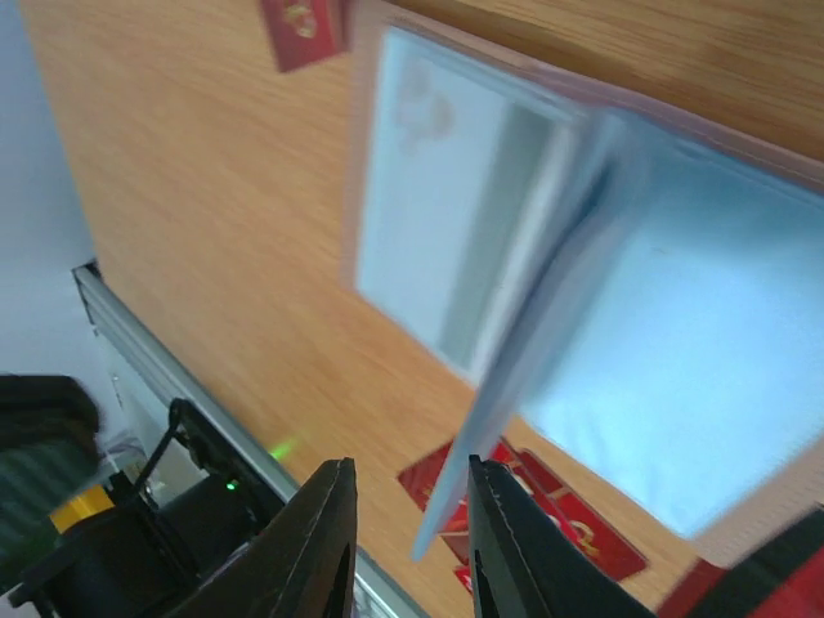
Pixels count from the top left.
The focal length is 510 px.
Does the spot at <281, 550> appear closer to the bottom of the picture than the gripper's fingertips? Yes
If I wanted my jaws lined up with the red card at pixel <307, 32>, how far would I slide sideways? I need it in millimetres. Left: 35 mm
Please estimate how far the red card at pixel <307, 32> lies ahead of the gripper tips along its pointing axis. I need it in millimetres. 117 mm
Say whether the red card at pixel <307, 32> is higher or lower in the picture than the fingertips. Higher
